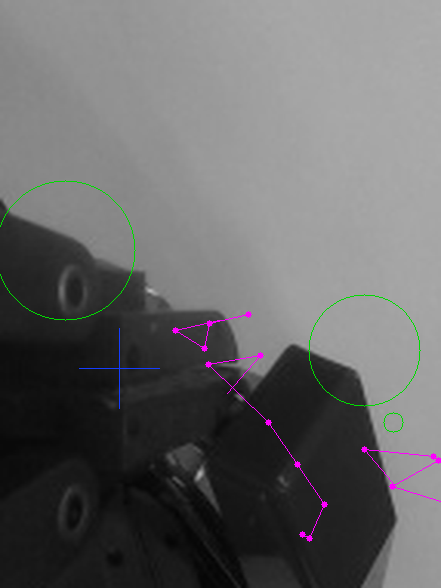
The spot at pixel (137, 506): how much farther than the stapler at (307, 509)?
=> 24 mm
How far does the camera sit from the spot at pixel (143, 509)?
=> 105 mm
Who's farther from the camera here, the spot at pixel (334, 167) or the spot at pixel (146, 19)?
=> the spot at pixel (334, 167)
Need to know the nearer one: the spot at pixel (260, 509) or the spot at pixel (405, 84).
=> the spot at pixel (260, 509)
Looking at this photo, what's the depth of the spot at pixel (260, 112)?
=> 185 mm
